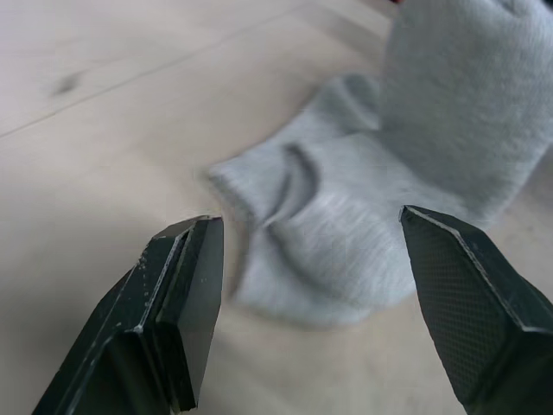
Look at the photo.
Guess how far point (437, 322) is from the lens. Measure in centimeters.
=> 7.6 centimeters.
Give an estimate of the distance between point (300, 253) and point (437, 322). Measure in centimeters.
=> 6.3 centimeters.
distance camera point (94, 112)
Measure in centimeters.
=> 17.1 centimeters.
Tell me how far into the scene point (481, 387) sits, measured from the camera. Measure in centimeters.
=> 6.0 centimeters.
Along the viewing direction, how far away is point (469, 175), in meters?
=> 0.153 meters.
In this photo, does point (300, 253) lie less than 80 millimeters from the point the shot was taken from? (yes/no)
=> No.
